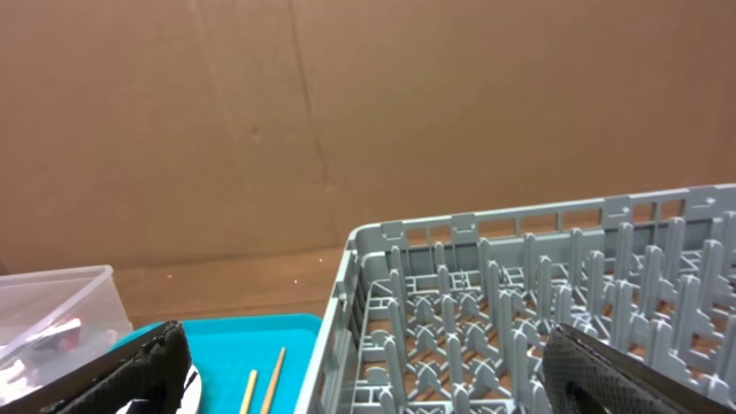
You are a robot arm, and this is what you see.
**Question:** How much space is there between your fingertips and the grey rack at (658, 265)? I need it in inches. Just the number.
**Answer:** 15.6

